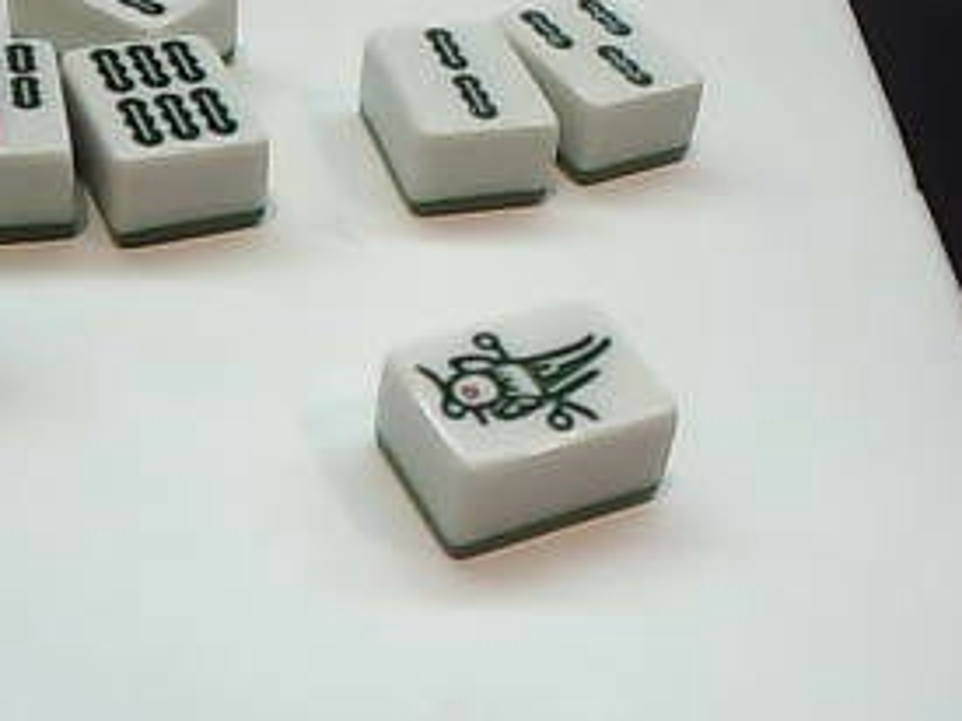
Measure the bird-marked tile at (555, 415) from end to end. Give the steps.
True span ≈ 4.8 cm
Edge pixels: (391, 465), (659, 384)
Span in the image = √((659 − 391)² + (465 − 384)²) = 280 px
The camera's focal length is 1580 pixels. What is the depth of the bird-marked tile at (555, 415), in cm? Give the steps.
Depth = focal length × true span / span in the image = 1580 × 4.8 / 280 = 27.1 cm
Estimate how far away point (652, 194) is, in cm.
35.9
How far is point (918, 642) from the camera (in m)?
0.265
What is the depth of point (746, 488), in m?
0.289
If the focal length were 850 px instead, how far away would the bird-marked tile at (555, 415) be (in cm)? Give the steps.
Depth = focal length × true span / span in the image = 850 × 4.8 / 280 = 14.6 cm
